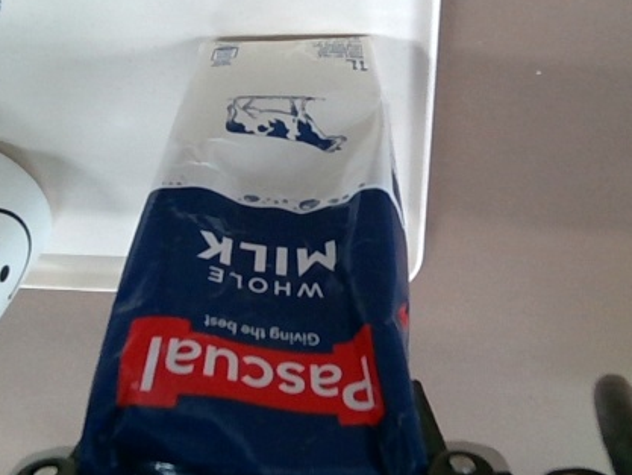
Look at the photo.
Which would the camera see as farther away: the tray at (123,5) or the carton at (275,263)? Farther: the tray
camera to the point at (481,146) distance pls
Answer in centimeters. It's about 27.7 cm away.
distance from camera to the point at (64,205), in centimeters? The point at (64,205) sits about 32.6 cm away.
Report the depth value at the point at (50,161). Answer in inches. Somewhere near 12.0 in.
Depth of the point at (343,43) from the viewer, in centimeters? Depth: 23.7 cm.
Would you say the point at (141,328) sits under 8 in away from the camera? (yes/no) Yes
